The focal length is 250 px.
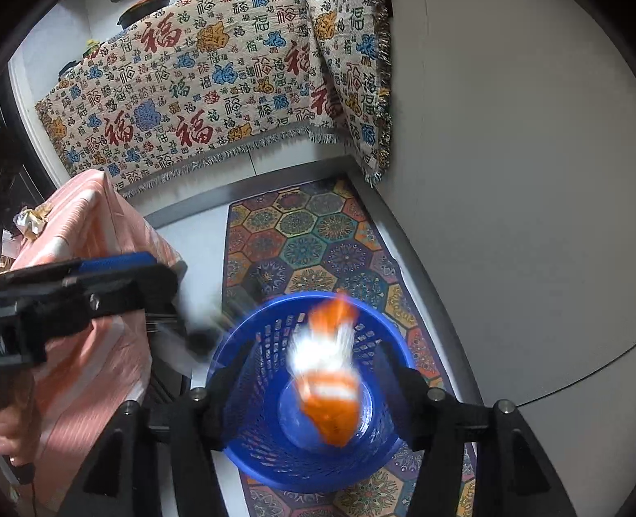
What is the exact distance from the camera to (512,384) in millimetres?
240

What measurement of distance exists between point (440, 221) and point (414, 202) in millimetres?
101

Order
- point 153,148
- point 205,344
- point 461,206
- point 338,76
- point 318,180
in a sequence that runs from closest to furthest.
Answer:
point 461,206, point 338,76, point 205,344, point 153,148, point 318,180

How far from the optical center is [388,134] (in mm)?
485

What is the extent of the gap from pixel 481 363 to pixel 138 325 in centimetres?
63.1

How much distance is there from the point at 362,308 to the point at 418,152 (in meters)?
0.311

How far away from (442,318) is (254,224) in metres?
0.655

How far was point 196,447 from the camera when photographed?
49mm

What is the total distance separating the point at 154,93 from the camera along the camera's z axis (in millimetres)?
509

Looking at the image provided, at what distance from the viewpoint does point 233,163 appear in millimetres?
806

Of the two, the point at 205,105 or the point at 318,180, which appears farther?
the point at 318,180

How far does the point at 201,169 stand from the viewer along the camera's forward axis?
2.580 feet

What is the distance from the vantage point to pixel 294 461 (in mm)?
287

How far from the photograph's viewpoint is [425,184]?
1.394ft

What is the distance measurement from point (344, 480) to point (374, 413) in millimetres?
201

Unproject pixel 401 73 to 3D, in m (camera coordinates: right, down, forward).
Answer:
(0.153, -0.346, 0.352)

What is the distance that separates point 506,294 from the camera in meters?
0.259

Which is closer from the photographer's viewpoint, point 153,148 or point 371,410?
point 371,410

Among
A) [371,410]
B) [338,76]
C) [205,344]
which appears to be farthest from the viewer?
[205,344]

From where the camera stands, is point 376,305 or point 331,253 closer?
point 376,305

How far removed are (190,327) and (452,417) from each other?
70.6 cm

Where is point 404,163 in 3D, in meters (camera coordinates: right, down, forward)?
(0.182, -0.202, 0.482)

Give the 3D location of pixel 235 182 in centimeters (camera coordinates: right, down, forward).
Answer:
(-30.6, -28.7, 87.5)
